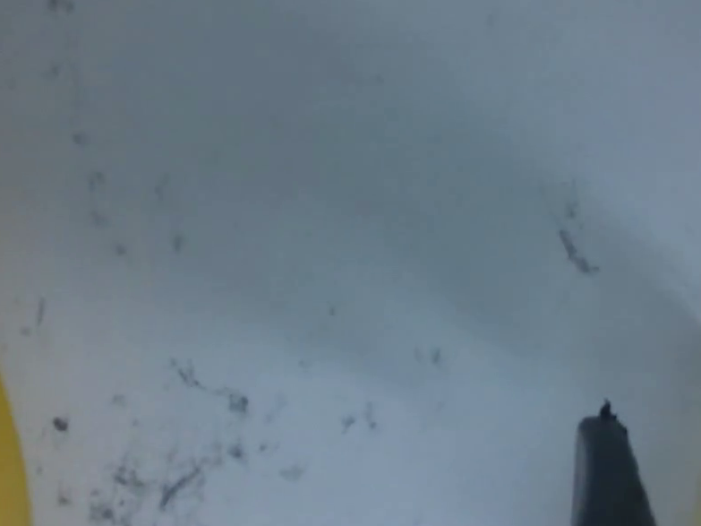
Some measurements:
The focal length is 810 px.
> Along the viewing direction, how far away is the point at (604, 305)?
Its depth is about 135 mm.
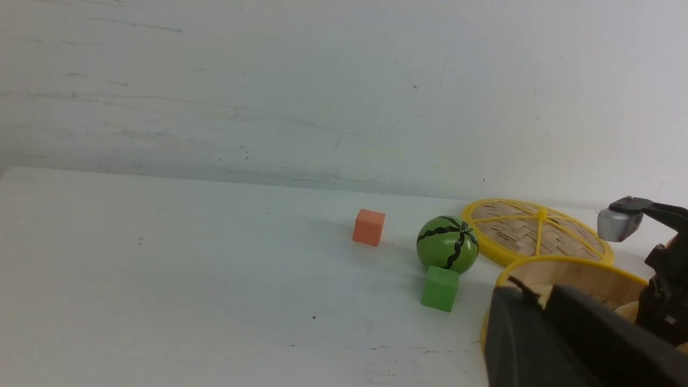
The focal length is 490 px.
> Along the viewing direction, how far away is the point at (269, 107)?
Its depth is about 729 mm.
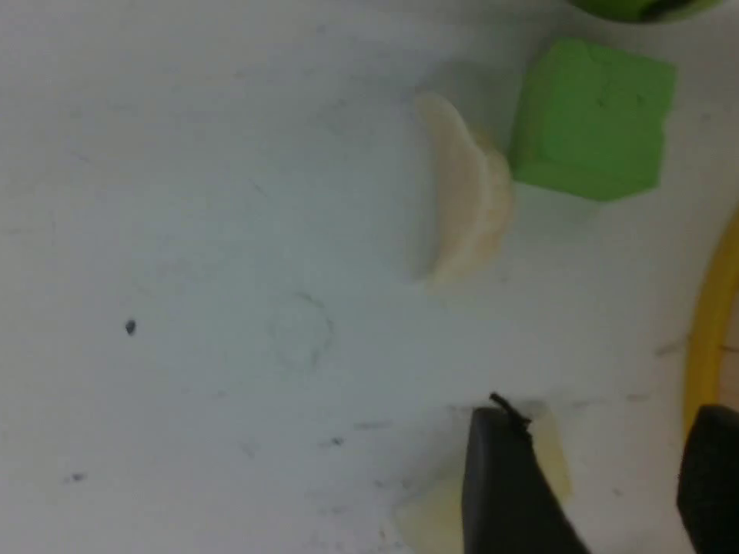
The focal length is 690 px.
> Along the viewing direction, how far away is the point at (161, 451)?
Its depth is about 219 mm.
